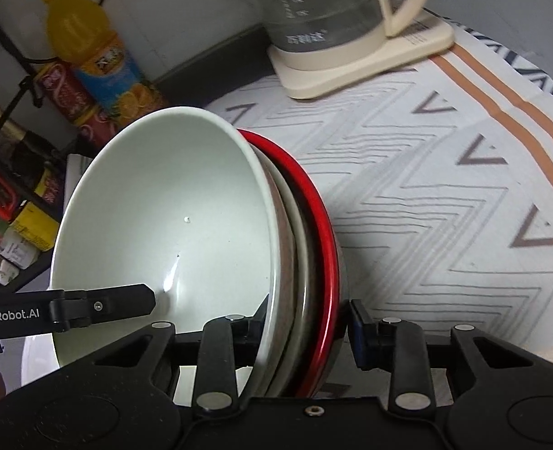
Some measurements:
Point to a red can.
(x=73, y=100)
